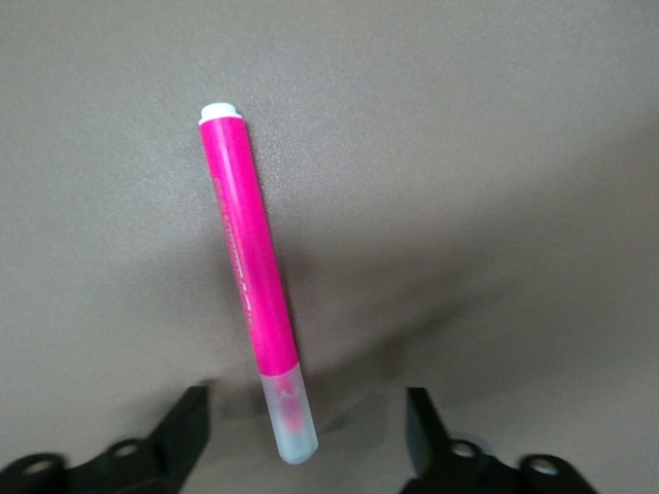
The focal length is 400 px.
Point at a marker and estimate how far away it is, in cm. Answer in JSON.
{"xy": [222, 129], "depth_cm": 12.9}
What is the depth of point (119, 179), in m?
0.139
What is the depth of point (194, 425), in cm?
13.9
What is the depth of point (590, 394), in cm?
16.5
